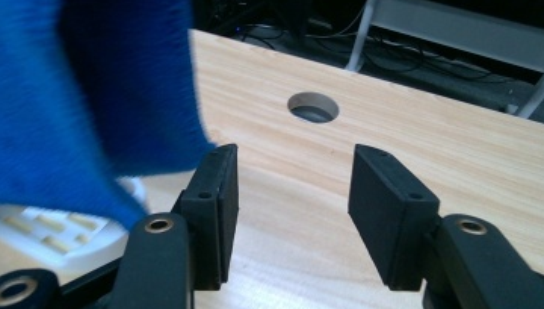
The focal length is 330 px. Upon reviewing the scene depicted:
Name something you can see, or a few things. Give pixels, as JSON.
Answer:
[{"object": "cloth", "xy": [62, 85]}]

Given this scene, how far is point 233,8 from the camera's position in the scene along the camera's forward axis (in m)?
1.694

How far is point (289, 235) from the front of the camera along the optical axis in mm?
215

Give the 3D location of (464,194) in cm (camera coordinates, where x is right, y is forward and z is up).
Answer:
(14.9, 25.4, -3.1)

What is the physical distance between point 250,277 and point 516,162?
9.89 inches

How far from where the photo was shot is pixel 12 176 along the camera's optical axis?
14.4 centimetres

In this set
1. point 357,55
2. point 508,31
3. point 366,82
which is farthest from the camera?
point 357,55

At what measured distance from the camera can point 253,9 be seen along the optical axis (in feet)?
5.871

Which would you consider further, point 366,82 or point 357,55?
point 357,55

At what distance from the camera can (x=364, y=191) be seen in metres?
0.093

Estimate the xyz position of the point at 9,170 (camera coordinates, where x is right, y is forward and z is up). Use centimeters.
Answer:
(-11.6, 14.3, -0.7)

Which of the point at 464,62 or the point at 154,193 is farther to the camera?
the point at 464,62

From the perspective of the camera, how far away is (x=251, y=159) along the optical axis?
0.861 feet

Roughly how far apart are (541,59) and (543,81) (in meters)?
0.082

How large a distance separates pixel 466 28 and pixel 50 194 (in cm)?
153.2

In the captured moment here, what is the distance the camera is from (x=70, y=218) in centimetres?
19.5

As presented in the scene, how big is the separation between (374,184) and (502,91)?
191.4 centimetres

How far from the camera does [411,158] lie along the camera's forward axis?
10.95 inches
